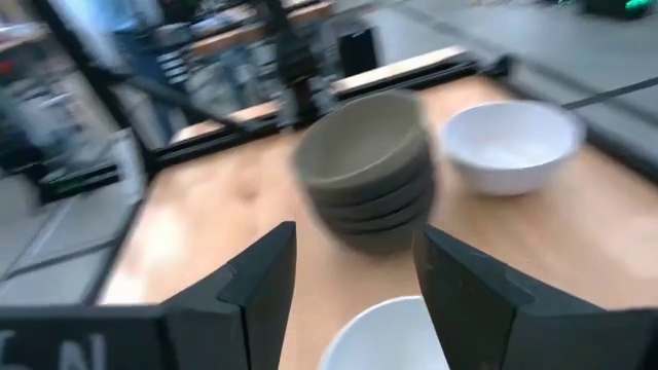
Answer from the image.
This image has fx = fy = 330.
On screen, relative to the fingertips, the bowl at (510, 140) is higher.
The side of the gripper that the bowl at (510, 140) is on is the right.
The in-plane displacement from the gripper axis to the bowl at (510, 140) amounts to 9.5 inches right and 1.9 inches down.
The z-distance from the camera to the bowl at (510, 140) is 17.9 inches.
